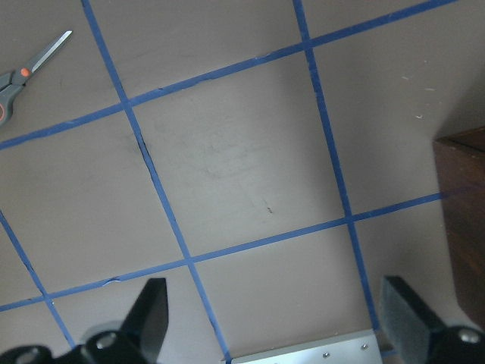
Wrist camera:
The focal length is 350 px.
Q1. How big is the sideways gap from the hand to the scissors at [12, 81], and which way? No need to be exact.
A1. left: 30 cm

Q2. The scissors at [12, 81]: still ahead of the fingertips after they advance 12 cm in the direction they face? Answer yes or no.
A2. yes

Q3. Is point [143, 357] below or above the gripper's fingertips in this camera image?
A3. below

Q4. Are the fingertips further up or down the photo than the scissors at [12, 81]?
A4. down

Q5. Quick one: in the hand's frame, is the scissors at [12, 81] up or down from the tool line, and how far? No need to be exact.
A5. up: 15 cm

